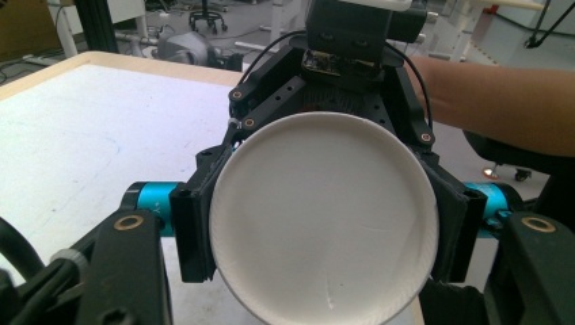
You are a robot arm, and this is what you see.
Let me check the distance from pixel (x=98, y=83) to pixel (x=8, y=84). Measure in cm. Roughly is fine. That's roughly 12 centimeters.
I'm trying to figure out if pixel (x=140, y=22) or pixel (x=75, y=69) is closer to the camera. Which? Pixel (x=75, y=69) is nearer the lens.
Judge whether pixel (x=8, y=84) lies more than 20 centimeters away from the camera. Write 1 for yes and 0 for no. 1
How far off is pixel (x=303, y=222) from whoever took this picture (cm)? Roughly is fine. Pixel (x=303, y=222) sits about 8 centimeters away.
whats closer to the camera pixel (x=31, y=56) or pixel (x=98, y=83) Going with pixel (x=98, y=83).
